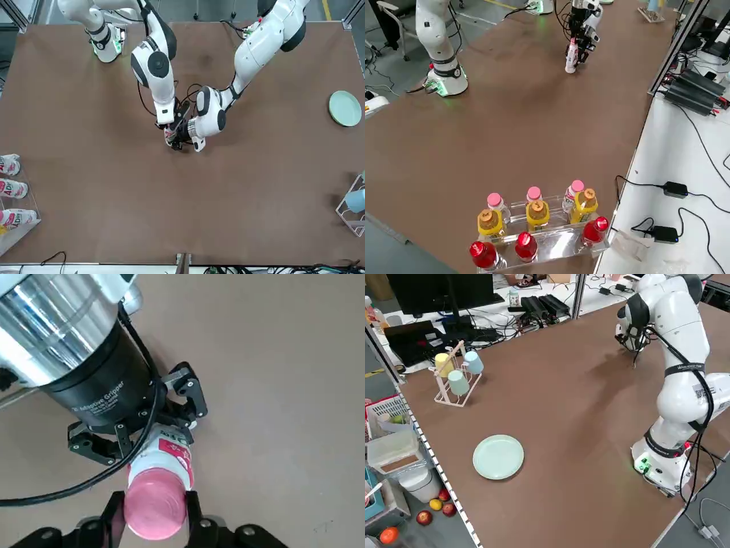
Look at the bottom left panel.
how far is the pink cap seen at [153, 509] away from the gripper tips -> ~1.0 cm
